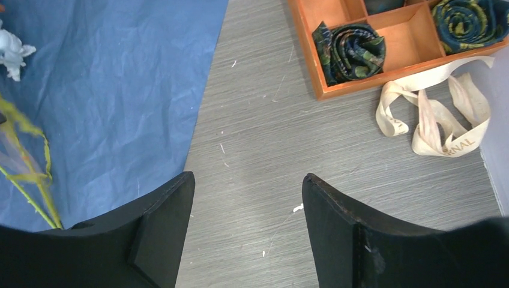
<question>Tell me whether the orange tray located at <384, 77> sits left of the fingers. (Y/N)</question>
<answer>N.</answer>
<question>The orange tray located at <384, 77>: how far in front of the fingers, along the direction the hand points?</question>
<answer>221 millimeters.</answer>
